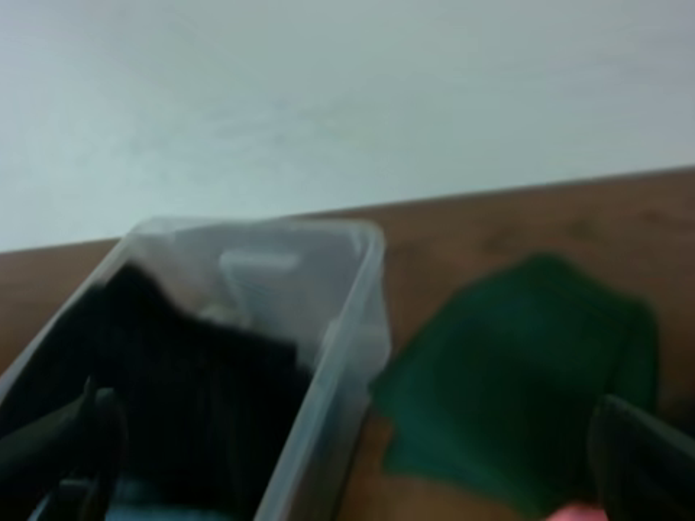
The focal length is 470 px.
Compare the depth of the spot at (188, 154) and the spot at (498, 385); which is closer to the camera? The spot at (498, 385).
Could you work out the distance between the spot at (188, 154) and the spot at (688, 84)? About 56.5 centimetres.
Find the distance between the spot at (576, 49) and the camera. About 45.2 centimetres.
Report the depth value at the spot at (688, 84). About 45.9 centimetres.
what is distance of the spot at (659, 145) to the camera About 50.8 centimetres.
